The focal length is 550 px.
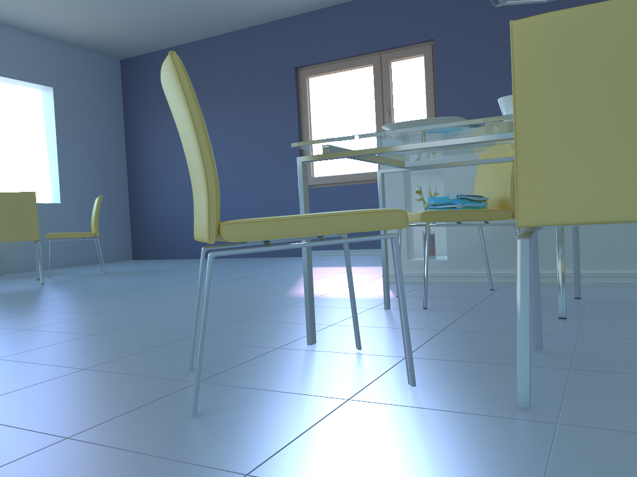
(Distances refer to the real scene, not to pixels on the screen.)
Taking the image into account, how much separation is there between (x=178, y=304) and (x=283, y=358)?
1292 millimetres

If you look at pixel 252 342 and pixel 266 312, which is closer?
pixel 252 342

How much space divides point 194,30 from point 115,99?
151cm

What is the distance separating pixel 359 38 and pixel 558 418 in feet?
16.3

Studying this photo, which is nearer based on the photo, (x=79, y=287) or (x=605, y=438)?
(x=605, y=438)

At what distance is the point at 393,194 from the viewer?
297 centimetres

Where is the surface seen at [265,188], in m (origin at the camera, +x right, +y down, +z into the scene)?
(-0.57, -0.54, 5.96)

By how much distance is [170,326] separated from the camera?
81.0 inches

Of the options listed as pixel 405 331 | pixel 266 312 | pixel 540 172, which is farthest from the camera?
pixel 266 312

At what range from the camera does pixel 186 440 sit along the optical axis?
94 centimetres

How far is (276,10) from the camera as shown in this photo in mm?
5522

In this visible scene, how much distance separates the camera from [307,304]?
1.62 metres

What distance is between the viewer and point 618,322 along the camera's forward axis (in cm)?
171

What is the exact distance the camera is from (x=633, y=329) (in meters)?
1.61

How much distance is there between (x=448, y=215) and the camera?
214 centimetres

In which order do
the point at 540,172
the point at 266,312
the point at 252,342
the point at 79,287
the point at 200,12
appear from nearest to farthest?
the point at 540,172 → the point at 252,342 → the point at 266,312 → the point at 79,287 → the point at 200,12

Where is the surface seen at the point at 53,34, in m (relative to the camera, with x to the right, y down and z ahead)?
(-2.81, -2.17, 5.87)

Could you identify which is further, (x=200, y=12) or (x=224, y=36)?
(x=224, y=36)

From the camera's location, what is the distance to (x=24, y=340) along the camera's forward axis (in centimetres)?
194

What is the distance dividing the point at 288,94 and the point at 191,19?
125 centimetres

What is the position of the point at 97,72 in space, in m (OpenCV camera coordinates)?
(-2.63, -1.98, 6.55)

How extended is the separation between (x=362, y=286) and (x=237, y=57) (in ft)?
13.0

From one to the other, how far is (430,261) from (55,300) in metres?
2.06
